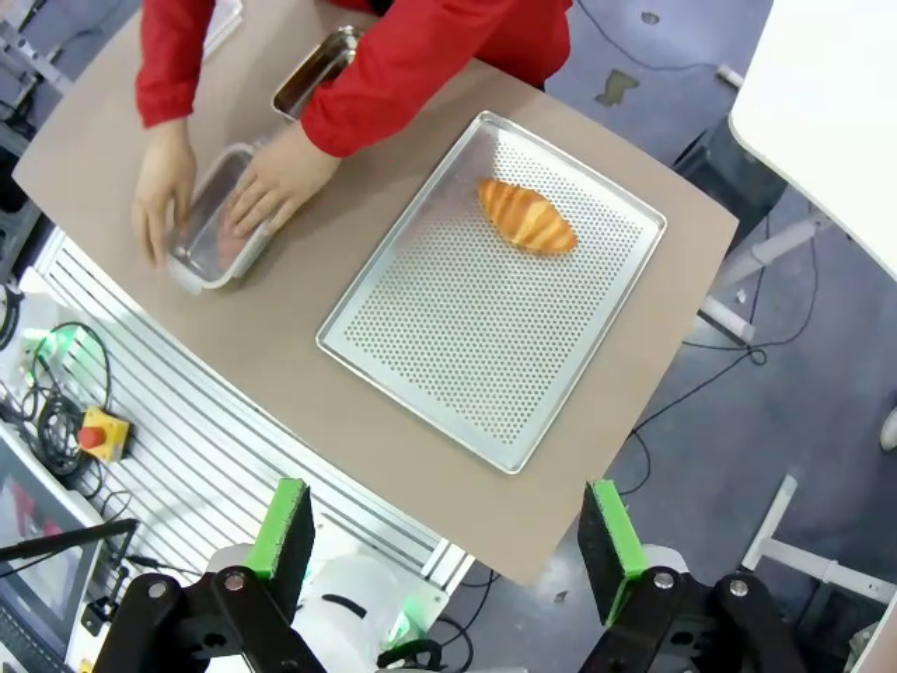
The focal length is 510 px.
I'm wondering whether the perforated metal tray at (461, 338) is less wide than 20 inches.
Yep
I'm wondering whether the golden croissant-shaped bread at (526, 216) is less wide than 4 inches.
Yep
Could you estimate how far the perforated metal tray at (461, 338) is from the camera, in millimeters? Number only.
639
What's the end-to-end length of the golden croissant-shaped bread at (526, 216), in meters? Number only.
0.146
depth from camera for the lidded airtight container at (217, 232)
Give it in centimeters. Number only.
64.5
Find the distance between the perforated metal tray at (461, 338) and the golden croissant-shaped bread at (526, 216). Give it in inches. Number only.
6.8
